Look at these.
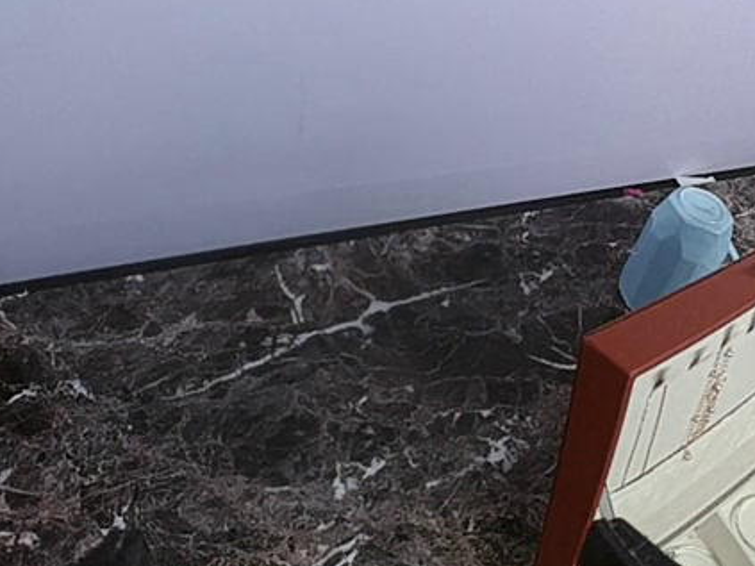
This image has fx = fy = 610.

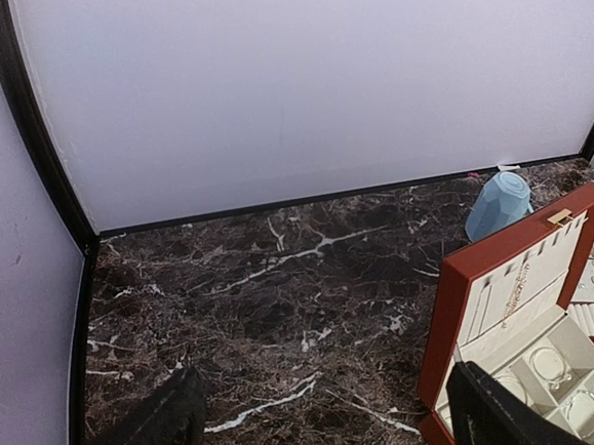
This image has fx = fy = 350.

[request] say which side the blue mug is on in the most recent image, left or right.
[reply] right
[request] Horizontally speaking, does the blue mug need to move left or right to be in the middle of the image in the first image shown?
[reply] left
